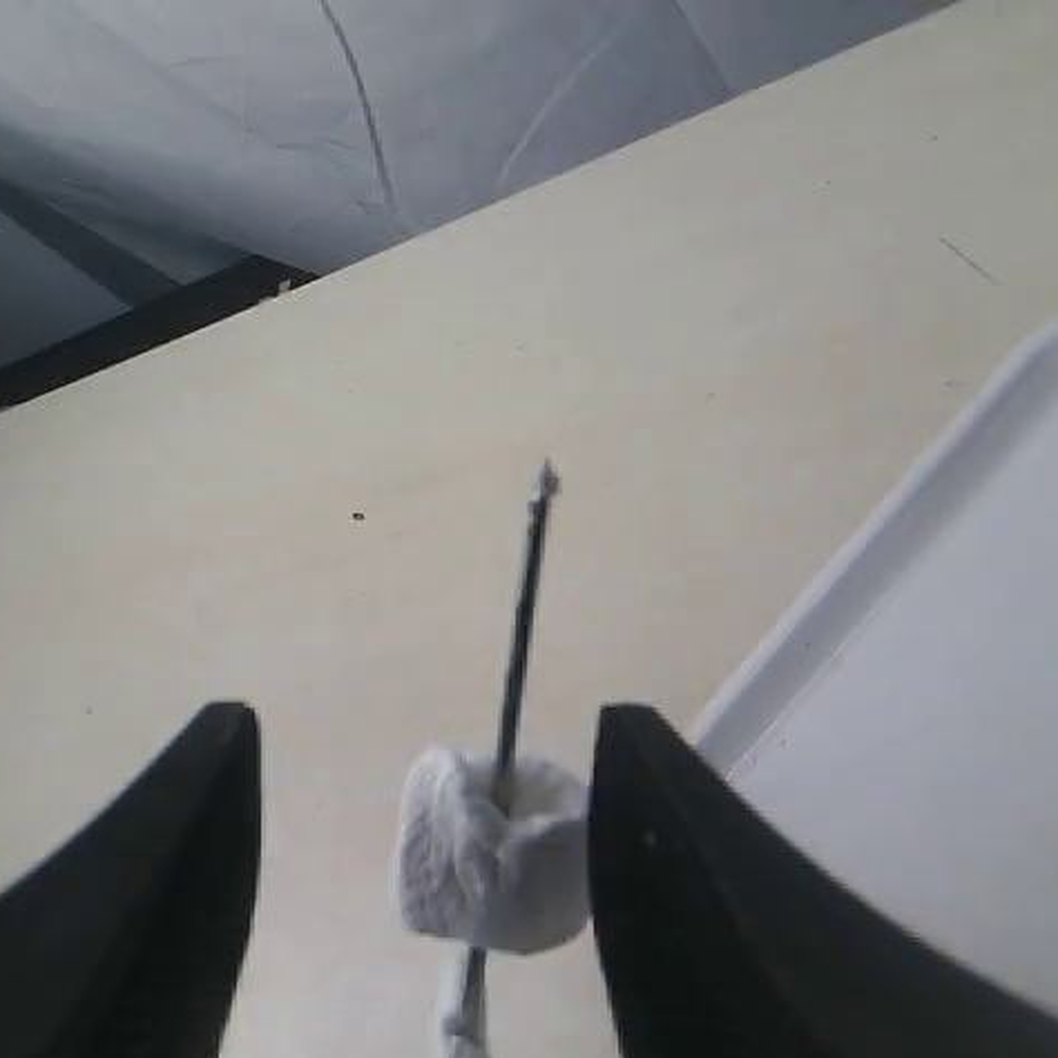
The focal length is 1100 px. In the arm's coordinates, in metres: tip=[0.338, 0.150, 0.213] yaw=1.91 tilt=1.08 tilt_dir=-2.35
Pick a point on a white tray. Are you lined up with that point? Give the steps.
White tray: at (936, 724)
Where the gripper would land if it went straight down: (992, 1017)
Error right in the image ≈ 0.004 m
Error up in the image ≈ 0.076 m
Image right, in the arm's axes = (cos(yaw), sin(yaw)) = (cos(1.91), sin(1.91)) = (-0.333, 0.943)
Image up, in the arm's axes = (-sin(yaw), cos(yaw)) = (-0.943, -0.333)
Move = error right × image right + error up × image up = 0.004 × (-0.333, 0.943) + 0.076 × (-0.943, -0.333) = (-0.073, -0.022) m
Target = tip + move = (0.338, 0.150) + (-0.073, -0.022) = (0.265, 0.128) m
Distance to move = √((-0.073)² + (-0.022)²) = 0.076 m
Lined up (within 0.02 m)? 0.076 ≥ 0.02, so no
